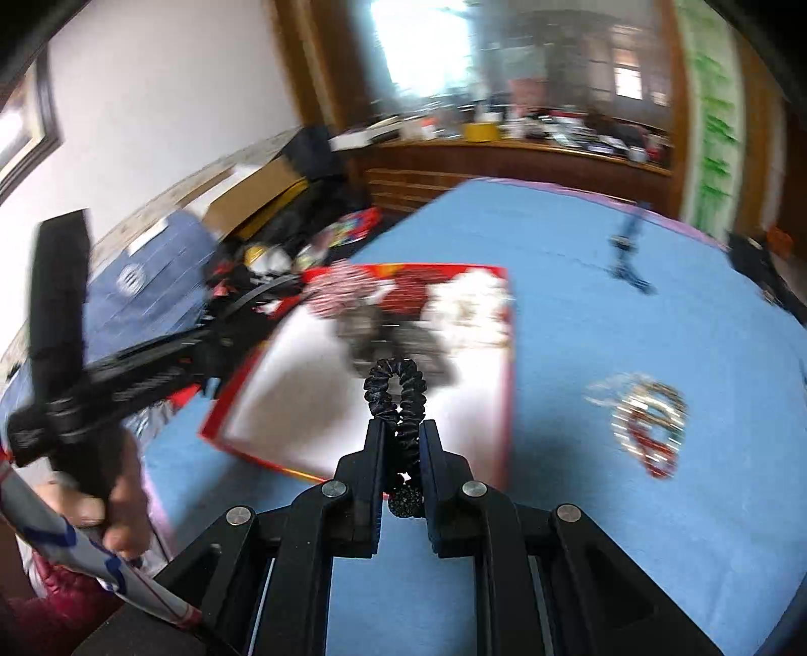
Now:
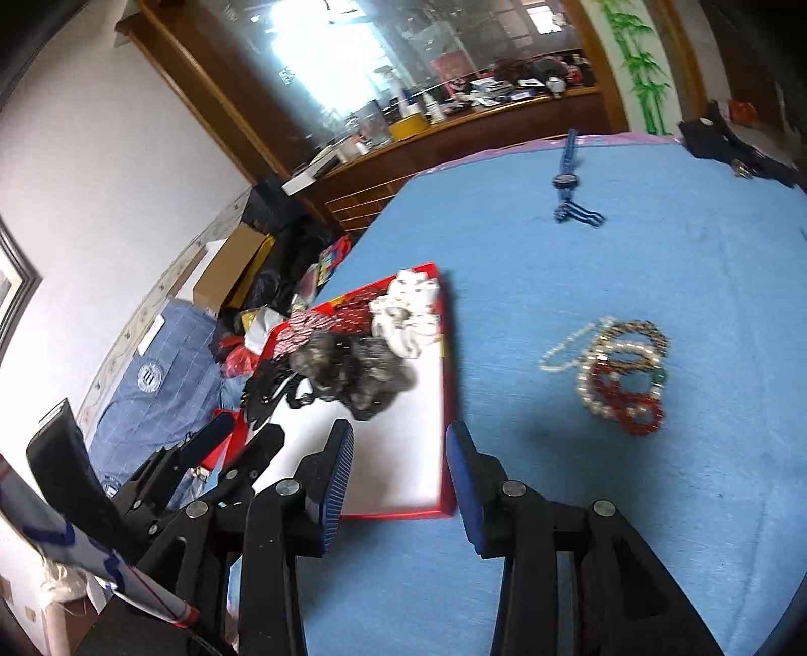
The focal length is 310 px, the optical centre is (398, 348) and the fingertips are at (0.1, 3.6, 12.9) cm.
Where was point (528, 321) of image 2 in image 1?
[574, 352]
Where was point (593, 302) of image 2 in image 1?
[633, 356]
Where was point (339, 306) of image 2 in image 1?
[391, 273]
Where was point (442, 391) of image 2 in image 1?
[504, 398]
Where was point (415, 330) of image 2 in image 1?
[476, 332]
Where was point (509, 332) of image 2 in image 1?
[559, 358]
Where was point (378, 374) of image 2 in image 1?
[428, 362]
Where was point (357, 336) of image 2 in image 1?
[406, 316]
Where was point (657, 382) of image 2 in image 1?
[674, 439]
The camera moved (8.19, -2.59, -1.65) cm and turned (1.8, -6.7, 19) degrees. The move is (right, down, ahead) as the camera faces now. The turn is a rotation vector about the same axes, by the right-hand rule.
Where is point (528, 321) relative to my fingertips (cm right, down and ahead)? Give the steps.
Same point in image 1: (574, 352)
Lens distortion: too large to triangulate
Estimated depth ≈ 26.2 cm
Right of the camera ≈ 11.8 cm
Down from the camera ≈ -2.5 cm
Offset = (right, down, depth) − fingertips = (11.8, -2.5, 26.2) − (0.1, 3.6, 12.9) = (11.7, -6.1, 13.3) cm
Between the fingers? no
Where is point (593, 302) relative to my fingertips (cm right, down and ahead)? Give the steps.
Same point in image 1: (633, 356)
Lens distortion: too large to triangulate
Estimated depth ≈ 23.5 cm
Right of the camera ≈ 17.5 cm
Down from the camera ≈ -4.2 cm
Offset = (right, down, depth) − fingertips = (17.5, -4.2, 23.5) − (0.1, 3.6, 12.9) = (17.4, -7.8, 10.6) cm
Between the fingers? no
